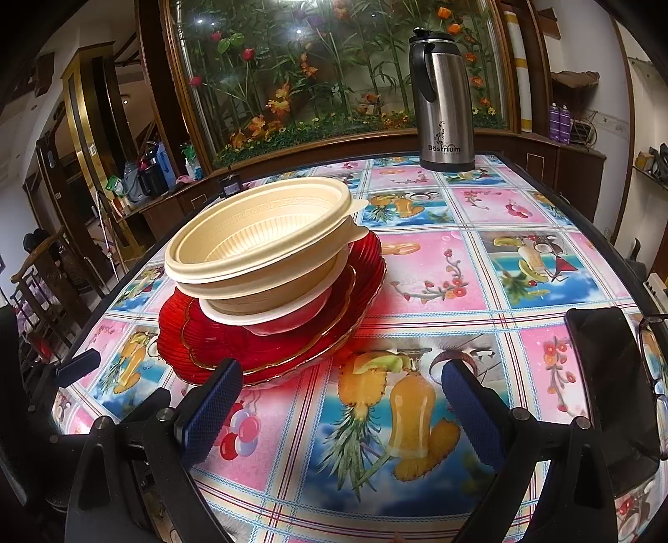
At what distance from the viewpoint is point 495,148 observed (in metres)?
1.022

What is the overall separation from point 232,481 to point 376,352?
139 millimetres

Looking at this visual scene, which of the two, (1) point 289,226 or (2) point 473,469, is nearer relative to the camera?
(2) point 473,469

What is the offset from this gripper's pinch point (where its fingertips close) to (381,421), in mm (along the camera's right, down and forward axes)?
(24, 46, 12)

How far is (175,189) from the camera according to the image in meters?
1.320

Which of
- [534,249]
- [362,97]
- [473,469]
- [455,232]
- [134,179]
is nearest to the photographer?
[473,469]

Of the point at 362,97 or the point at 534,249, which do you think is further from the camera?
the point at 362,97

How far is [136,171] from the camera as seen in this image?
1.278 metres

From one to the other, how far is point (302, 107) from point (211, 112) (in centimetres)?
59.2

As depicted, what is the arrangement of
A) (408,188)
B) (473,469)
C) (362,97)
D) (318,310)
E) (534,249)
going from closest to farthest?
(473,469) → (318,310) → (534,249) → (408,188) → (362,97)

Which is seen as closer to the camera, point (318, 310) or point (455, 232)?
point (318, 310)

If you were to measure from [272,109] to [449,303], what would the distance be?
139.5 centimetres

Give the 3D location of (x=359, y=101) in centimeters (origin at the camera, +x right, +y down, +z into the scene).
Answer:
(9.9, -97.4, 108.5)

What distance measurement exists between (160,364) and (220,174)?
1.483m

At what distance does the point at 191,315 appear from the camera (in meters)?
0.215

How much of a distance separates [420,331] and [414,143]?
47.98 inches

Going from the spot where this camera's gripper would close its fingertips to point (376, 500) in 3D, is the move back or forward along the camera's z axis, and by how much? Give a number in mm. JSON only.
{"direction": "back", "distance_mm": 26}

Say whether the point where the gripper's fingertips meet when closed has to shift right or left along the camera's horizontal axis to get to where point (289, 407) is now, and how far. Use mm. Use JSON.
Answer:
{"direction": "left", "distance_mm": 36}

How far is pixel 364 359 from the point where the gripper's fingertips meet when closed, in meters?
0.056

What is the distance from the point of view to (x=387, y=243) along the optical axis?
0.291m

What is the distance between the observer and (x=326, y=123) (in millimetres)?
1187

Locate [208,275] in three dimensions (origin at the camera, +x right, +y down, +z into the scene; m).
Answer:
(-0.071, -0.007, 0.126)

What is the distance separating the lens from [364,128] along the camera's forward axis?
3.795ft

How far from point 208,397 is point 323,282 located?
108 mm

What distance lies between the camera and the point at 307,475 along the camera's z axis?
0.121 m

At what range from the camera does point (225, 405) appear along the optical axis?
89 mm

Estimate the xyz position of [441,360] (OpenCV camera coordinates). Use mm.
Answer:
(70, 51, 165)
